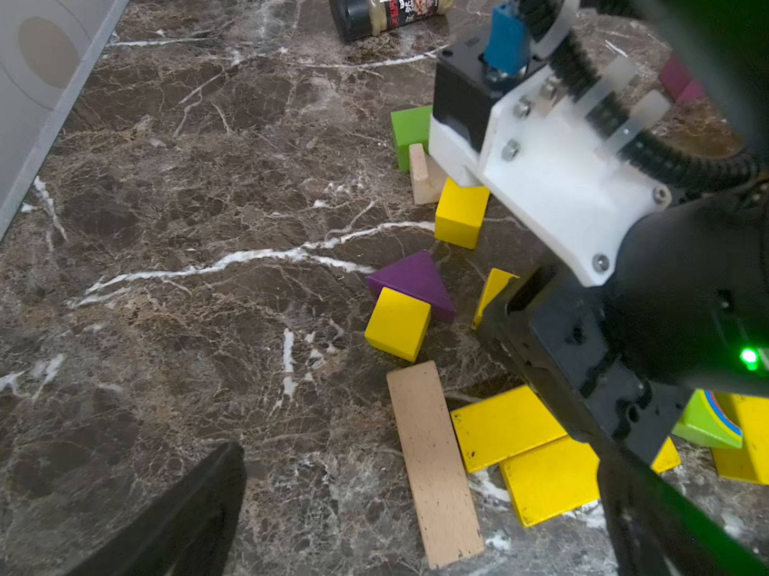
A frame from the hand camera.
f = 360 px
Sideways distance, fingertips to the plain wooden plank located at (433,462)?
Right by 7 millimeters
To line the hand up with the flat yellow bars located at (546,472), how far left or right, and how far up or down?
Right by 66 millimeters and down by 87 millimeters
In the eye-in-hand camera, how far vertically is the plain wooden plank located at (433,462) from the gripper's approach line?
Down by 86 millimeters
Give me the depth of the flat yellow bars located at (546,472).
Around 185 millimeters
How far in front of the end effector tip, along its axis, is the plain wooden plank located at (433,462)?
Around 60 millimeters
